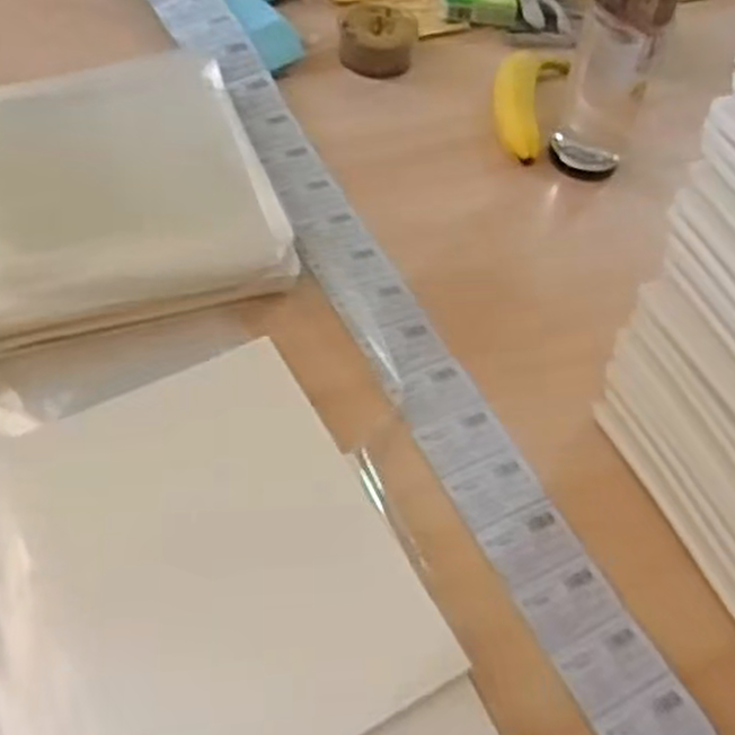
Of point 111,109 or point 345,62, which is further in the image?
point 345,62

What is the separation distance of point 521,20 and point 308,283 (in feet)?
1.348

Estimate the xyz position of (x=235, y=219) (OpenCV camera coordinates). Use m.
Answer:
(-0.096, -0.109, 0.661)

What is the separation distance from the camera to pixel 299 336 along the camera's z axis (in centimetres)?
64.4

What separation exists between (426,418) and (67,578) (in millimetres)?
239

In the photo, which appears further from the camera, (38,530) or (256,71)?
(256,71)

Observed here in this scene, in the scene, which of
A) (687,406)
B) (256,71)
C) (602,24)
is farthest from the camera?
(256,71)

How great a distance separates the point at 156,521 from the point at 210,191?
0.823 feet

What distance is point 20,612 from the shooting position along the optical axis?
0.518m

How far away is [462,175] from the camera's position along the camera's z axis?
2.553 feet

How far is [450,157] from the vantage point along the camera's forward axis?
0.782 metres

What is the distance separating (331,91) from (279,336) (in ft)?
0.999

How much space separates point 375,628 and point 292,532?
2.94 inches

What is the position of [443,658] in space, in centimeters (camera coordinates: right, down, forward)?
(4.3, 16.0, 51.4)

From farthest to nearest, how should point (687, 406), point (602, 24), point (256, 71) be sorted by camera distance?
point (256, 71)
point (602, 24)
point (687, 406)

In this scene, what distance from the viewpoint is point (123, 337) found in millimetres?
627

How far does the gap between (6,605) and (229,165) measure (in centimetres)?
33.7

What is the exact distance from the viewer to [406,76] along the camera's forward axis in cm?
83.1

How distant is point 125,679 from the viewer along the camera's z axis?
1.640 feet

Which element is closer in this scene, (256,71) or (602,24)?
(602,24)

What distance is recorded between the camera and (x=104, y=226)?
0.651 metres

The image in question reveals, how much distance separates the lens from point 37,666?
501mm

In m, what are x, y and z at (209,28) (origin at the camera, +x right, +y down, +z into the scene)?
(-0.145, -0.314, 0.823)
